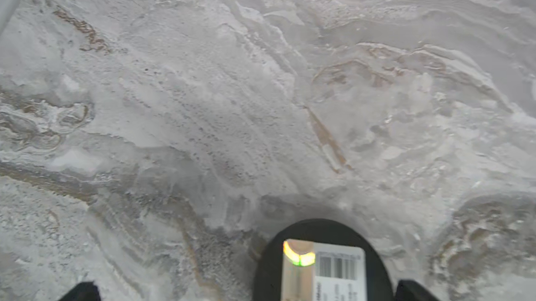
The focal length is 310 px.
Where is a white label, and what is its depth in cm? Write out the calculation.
Location: (325, 270)
Edges: (281, 296), (366, 300)
Size in pixels = sqrt((366 - 281)^2 + (300 - 296)^2) = 85 px
Real size: about 5.0 cm
Depth = focal length * real size / size in pixels = 310 * 5.0 / 85 = 18.2 cm
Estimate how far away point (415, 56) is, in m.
0.263
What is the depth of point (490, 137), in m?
0.237
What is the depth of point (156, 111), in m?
0.244
